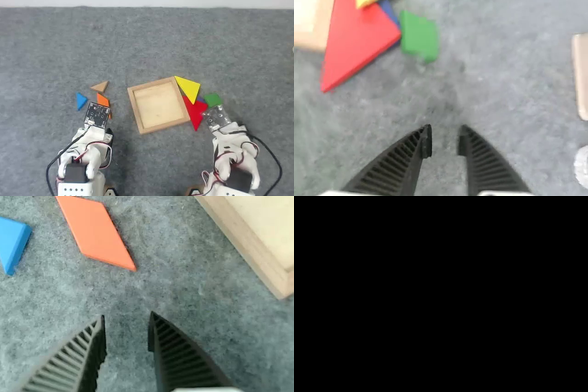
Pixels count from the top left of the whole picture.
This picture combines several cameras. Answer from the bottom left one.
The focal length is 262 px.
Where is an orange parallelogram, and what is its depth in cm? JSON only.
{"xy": [94, 230], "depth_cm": 17.4}
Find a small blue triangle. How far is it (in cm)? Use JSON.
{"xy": [7, 237], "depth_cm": 18.3}
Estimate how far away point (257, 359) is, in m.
0.149
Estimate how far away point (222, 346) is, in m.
0.153
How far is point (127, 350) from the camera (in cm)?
16.0
